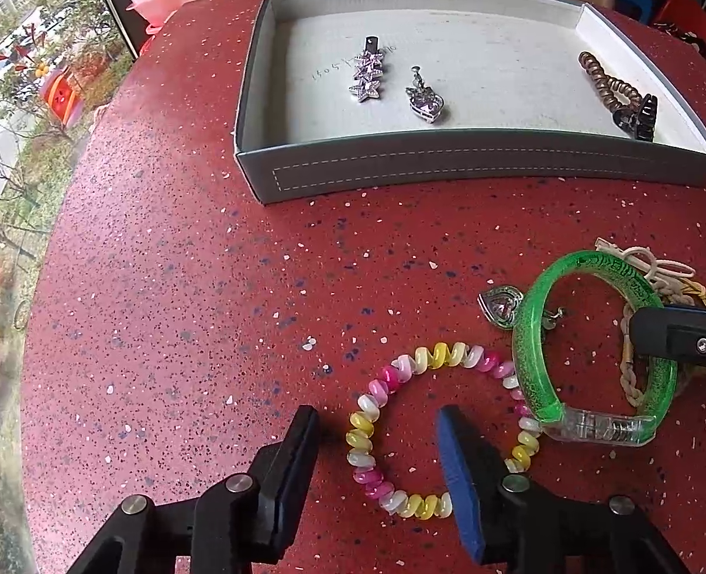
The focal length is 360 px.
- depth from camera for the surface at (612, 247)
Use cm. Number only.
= 14.3
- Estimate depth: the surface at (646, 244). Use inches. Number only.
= 5.8
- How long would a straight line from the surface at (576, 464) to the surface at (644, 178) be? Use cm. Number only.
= 17.3
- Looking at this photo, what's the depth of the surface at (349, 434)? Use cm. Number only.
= 11.9
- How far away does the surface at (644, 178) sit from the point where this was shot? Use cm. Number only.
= 16.0
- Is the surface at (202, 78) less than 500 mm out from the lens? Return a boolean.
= true
